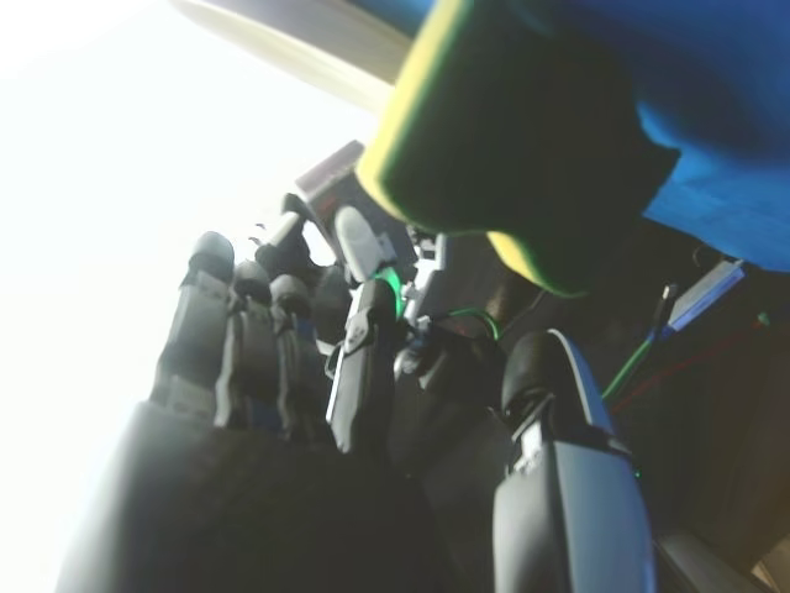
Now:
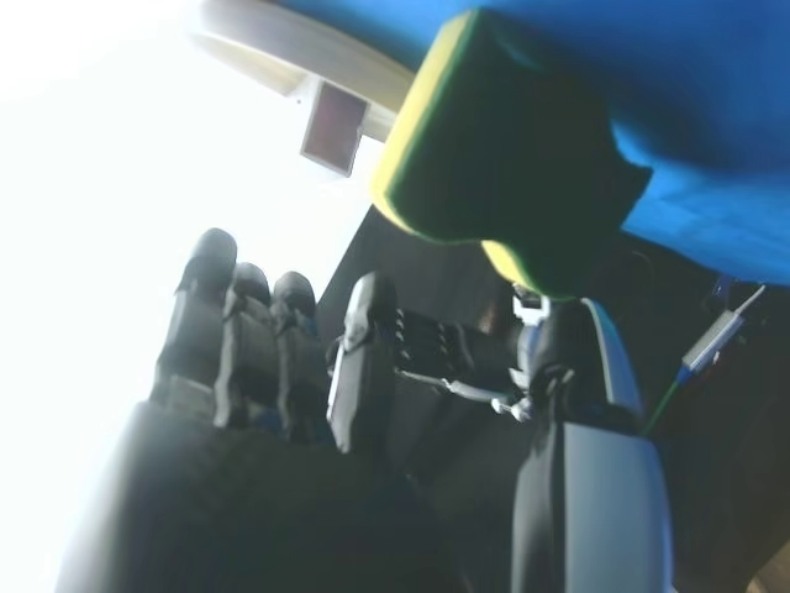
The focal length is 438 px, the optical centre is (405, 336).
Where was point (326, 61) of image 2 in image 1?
[318, 29]
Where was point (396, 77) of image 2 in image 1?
[396, 47]
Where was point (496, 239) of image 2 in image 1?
[503, 229]
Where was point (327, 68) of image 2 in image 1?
[320, 37]
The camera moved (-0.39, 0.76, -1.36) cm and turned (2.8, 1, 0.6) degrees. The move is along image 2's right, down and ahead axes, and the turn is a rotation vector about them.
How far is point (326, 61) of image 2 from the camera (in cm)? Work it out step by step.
In image 1: (318, 29)
Lens distortion: too large to triangulate
Depth ≈ 18.3 cm
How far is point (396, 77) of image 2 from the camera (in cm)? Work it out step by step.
In image 1: (396, 47)
Lens distortion: too large to triangulate
Depth ≈ 18.9 cm
